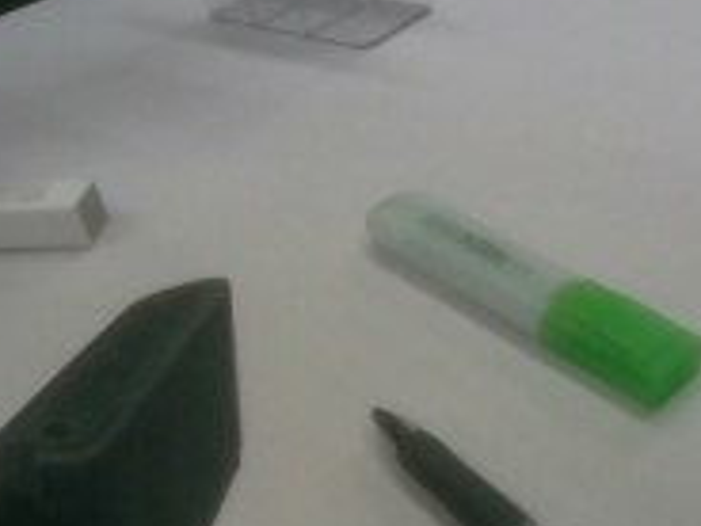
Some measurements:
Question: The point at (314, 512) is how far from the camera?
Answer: The camera is separated from the point at (314, 512) by 206 mm.

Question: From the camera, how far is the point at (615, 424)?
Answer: The photo places the point at (615, 424) at a depth of 208 mm.

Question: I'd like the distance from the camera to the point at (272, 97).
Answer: In this image, the depth of the point at (272, 97) is roughly 400 mm.

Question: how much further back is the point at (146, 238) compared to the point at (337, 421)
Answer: Taking the point at (337, 421) as the reference, the point at (146, 238) is farther away by 92 mm.

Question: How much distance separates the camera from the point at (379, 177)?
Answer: The depth at the point at (379, 177) is 325 mm.

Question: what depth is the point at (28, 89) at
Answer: The distance between the camera and the point at (28, 89) comes out to 456 mm.

